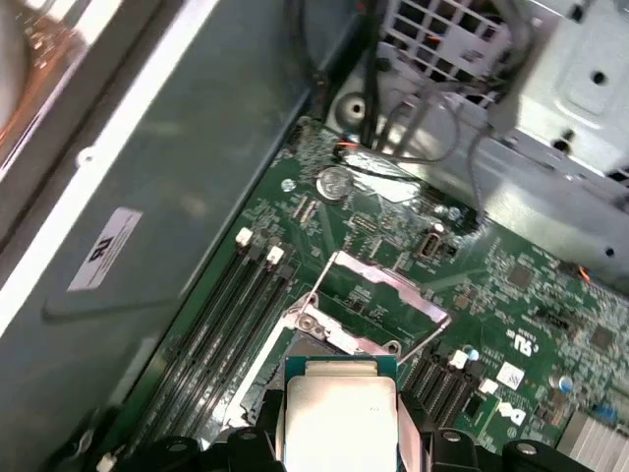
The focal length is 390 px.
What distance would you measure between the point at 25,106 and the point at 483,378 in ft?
1.106

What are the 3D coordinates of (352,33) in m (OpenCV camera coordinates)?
(0.025, -0.135, 0.253)

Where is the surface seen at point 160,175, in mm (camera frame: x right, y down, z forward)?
(-52, -22, 132)

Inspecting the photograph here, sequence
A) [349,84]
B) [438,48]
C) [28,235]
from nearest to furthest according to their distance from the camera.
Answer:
[28,235]
[438,48]
[349,84]

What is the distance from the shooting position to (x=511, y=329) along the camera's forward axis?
227 mm

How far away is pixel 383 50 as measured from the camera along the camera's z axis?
0.245 meters

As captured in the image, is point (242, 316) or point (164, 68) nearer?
point (164, 68)

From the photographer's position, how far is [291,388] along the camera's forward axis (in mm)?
150

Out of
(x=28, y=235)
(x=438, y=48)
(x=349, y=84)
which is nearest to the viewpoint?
(x=28, y=235)

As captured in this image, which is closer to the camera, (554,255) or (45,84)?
(554,255)

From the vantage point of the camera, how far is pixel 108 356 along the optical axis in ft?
0.582

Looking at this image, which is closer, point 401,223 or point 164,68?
point 164,68

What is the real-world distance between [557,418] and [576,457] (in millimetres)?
20

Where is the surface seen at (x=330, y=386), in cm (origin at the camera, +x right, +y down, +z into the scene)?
(0.7, 5.5, 14.8)

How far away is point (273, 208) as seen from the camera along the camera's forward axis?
236 mm

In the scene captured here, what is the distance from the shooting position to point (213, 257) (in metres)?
0.237

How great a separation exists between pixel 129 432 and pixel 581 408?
0.261 meters

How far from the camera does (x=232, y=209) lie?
229mm

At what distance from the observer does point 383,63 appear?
0.839 feet

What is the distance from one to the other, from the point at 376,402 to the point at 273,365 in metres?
0.094

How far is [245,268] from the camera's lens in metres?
0.227

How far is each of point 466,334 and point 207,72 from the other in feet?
0.637

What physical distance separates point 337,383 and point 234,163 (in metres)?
0.112
